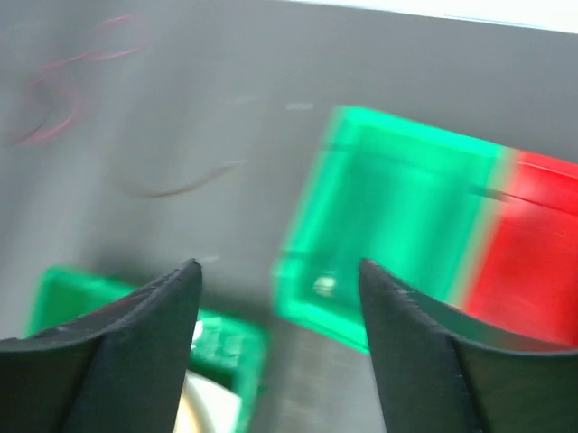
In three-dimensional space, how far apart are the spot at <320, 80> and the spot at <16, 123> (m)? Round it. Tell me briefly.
That's roughly 0.43 metres.
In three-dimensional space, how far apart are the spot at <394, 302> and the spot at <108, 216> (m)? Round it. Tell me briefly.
That's roughly 0.40 metres.
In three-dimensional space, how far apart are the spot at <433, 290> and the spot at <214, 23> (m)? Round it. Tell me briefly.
That's roughly 0.38 metres.
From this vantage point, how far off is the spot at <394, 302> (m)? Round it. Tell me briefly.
That's 0.10 metres.
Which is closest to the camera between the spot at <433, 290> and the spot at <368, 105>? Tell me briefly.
The spot at <433, 290>.
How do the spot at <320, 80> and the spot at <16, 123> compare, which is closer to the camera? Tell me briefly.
That would be the spot at <320, 80>.
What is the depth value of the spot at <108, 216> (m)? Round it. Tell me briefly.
The camera is 0.42 metres from the spot at <108, 216>.
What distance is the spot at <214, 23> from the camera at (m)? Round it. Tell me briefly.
Close to 0.42 metres.
